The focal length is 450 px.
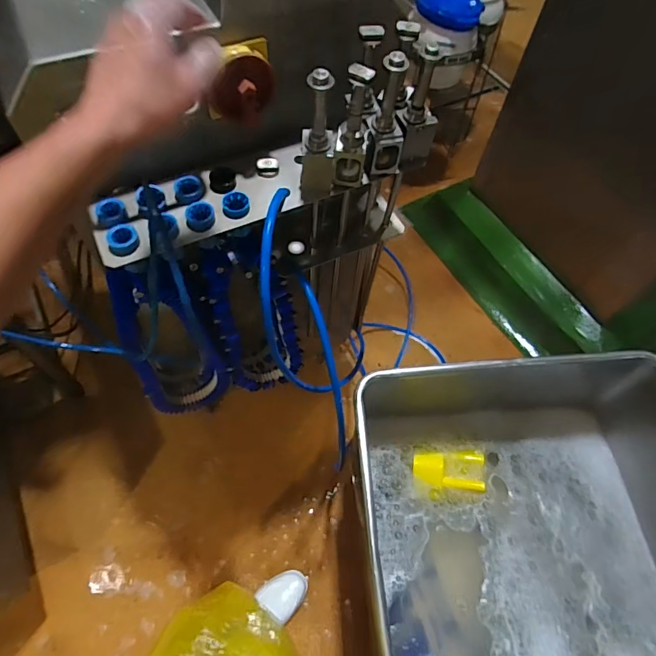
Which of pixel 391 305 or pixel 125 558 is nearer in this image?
pixel 125 558

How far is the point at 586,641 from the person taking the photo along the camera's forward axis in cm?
94.1

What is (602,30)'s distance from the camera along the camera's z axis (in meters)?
1.34

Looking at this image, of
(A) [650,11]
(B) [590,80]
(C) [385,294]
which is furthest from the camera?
(C) [385,294]

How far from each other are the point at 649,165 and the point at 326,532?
1522 millimetres

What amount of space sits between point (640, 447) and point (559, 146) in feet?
3.74

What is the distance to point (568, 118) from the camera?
5.189ft

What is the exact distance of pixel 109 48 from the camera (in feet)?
1.18

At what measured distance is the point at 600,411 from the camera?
1.09m

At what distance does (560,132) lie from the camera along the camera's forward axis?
163.1 centimetres

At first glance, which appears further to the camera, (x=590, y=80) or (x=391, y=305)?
(x=391, y=305)

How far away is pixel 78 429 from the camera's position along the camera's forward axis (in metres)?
1.53

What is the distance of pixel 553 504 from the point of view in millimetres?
1065

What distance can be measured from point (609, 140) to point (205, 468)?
1703 mm

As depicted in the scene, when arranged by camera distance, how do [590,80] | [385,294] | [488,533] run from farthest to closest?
[385,294] → [590,80] → [488,533]

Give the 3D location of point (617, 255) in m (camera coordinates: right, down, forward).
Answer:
(1.037, -0.258, 1.625)

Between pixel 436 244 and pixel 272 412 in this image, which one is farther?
pixel 436 244

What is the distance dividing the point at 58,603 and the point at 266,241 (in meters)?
1.32

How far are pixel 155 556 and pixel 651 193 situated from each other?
1888mm

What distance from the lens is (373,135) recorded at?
624 millimetres

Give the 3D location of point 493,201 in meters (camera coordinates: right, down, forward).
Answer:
(0.712, -0.543, 1.953)

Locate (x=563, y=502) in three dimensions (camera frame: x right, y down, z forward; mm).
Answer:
(551, 407, 1061)

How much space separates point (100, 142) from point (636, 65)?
1580 mm
